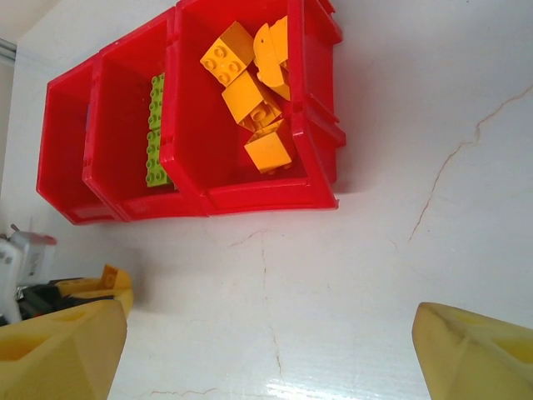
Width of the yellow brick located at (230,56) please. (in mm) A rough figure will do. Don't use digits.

thirty-one millimetres

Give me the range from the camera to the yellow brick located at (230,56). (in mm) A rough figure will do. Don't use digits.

two hundred sixty-eight millimetres

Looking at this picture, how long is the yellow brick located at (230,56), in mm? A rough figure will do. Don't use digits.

forty-seven millimetres

